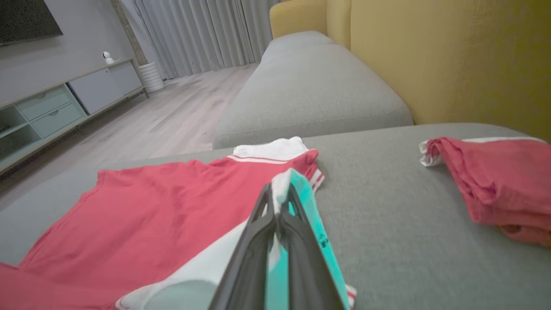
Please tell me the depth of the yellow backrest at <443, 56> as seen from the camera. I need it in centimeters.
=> 44.2
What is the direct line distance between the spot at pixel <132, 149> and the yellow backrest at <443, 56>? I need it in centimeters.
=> 175.8
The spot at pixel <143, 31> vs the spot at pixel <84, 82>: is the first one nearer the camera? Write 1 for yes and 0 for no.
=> 0
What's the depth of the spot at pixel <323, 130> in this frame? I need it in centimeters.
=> 54.0
